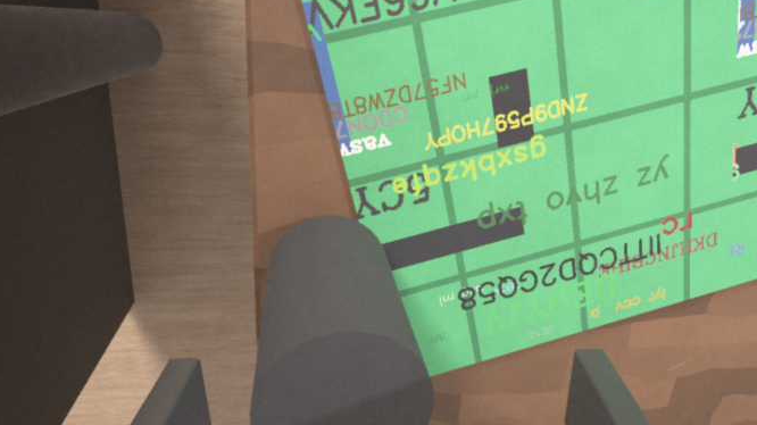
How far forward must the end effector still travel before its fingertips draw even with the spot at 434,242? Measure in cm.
Projected onto the approach axis, the distance from the fingertips to the spot at 434,242 comes to 8.3 centimeters.
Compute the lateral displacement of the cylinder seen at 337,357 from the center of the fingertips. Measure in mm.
For the fingers to line up with the cylinder seen at 337,357, the hand should shift 12 millimeters left.
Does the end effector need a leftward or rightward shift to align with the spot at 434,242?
To bring the tool in line with the spot at 434,242, nudge it right.
